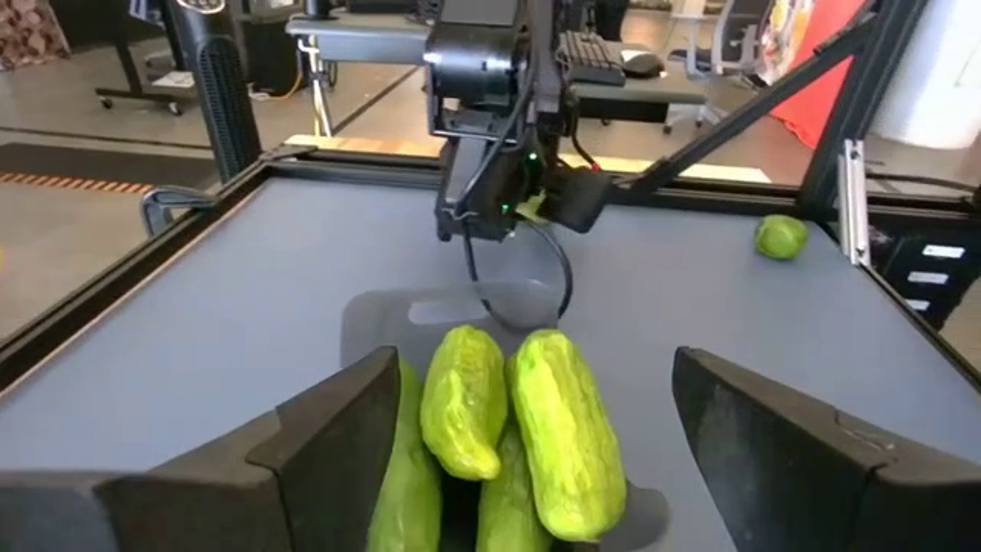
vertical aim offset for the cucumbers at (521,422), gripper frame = down by 10.2 cm
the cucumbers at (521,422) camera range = 25.8 cm
